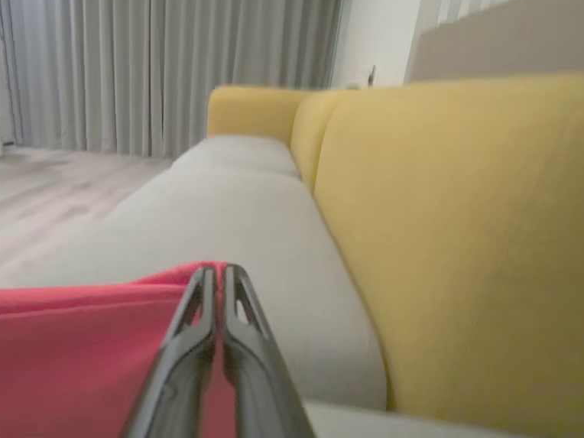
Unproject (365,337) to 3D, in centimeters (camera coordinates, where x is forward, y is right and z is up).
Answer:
(52.2, 9.6, -15.9)

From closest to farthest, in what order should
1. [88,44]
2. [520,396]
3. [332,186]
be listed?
[520,396], [332,186], [88,44]

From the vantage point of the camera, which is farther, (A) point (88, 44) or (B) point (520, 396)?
(A) point (88, 44)

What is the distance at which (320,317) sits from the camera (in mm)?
523

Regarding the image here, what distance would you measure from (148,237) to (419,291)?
0.45 meters

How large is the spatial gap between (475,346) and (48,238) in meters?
1.57

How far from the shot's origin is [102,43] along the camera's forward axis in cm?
314.5

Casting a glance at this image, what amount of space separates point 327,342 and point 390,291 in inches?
5.61

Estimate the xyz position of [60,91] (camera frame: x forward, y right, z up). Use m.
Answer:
(3.217, -2.111, 1.196)

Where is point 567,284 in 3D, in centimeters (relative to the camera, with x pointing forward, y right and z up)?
(39.3, 25.1, -6.2)

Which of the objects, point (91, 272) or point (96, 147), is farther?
point (96, 147)

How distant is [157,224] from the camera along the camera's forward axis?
72.4 cm

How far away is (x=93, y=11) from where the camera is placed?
10.070 ft

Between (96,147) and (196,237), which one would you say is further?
(96,147)

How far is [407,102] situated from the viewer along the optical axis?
749mm

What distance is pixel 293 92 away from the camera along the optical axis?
2.62 metres

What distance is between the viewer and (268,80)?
11.106 feet

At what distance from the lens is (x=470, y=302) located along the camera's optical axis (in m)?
0.43

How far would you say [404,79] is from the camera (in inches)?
63.31

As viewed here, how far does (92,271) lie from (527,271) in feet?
1.74

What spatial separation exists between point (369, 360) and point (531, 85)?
364mm

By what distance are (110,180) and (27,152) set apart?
1.35 m

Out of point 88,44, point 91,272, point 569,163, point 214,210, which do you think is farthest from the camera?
point 88,44
